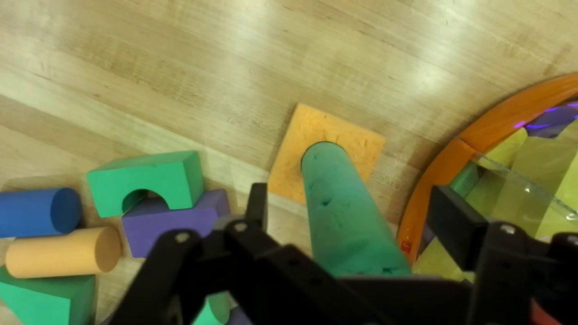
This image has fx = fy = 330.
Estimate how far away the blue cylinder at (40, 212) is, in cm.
26.7
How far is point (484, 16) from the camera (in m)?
0.247
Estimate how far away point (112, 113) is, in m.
0.274
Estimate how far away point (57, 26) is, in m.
0.257
